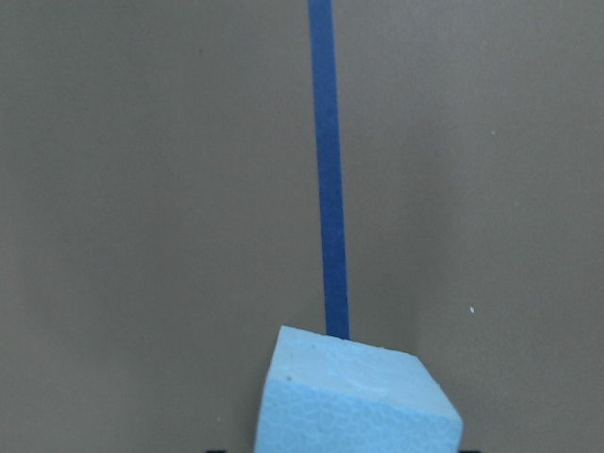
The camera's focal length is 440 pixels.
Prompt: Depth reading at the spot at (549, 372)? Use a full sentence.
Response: The distance from the camera to the spot at (549, 372) comes out to 18 cm.

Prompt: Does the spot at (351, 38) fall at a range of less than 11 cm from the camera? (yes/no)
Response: no

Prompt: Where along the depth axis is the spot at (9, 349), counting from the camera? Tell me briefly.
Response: The depth of the spot at (9, 349) is 19 cm.

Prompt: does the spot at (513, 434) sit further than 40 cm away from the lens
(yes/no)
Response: no

